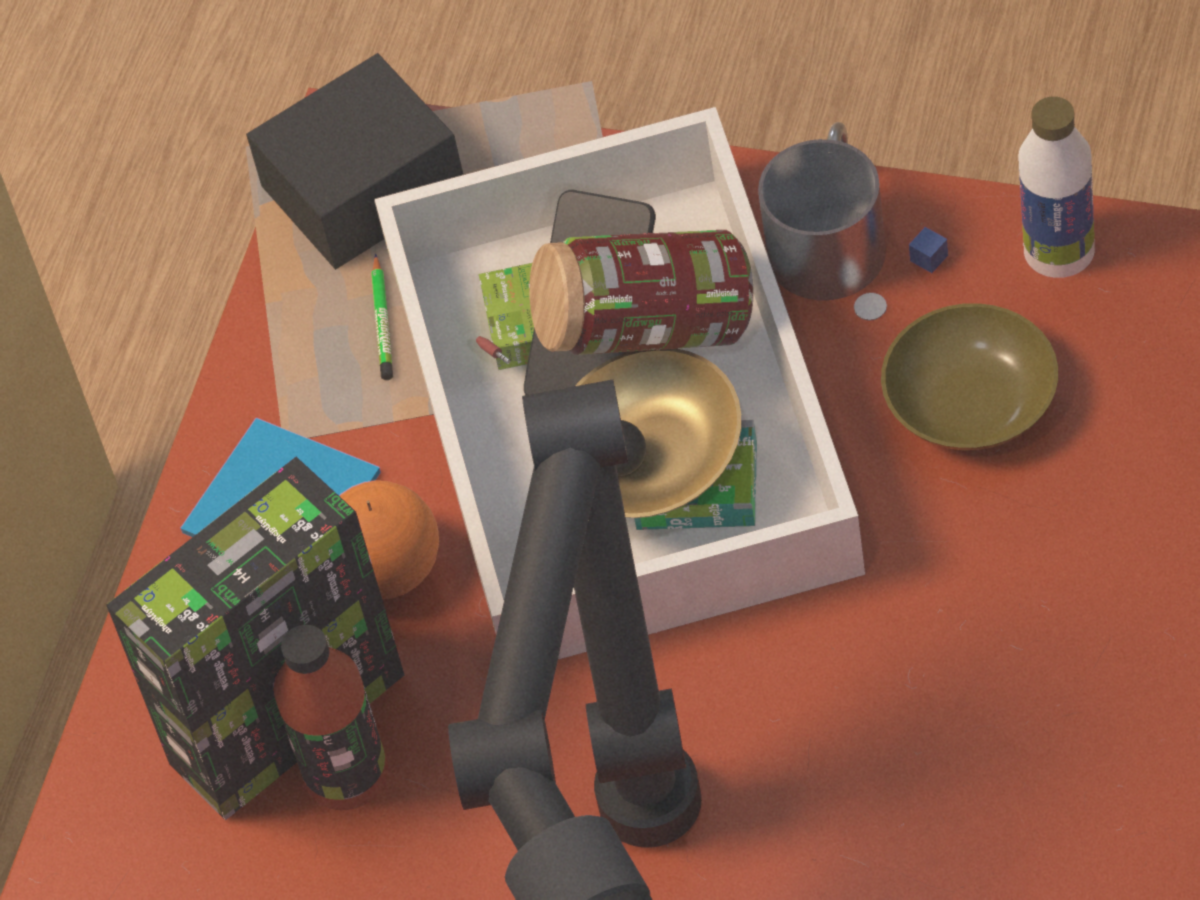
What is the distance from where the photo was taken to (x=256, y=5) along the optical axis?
13.893ft

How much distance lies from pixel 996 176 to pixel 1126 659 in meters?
1.147

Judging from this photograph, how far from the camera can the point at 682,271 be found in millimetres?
2986

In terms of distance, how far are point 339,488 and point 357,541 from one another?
24.0cm

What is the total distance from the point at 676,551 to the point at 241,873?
0.383 meters

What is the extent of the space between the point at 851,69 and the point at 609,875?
1678 mm

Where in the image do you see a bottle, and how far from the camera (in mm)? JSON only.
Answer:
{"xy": [1056, 192], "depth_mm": 3038}

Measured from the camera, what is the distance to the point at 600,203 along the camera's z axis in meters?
3.087

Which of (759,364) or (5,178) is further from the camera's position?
(5,178)

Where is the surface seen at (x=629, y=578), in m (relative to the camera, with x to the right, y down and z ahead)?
(0.019, 0.082, 2.744)

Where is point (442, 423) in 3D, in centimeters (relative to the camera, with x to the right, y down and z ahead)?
(-11.1, -1.9, 301.8)

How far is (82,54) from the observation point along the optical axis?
422.5cm

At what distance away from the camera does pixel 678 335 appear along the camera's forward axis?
300.0cm

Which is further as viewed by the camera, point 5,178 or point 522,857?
point 5,178

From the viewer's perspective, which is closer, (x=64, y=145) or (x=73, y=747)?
(x=73, y=747)

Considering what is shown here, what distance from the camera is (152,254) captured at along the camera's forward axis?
13.361 feet

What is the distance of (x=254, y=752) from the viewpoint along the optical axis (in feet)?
9.566

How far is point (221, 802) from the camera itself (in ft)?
9.597
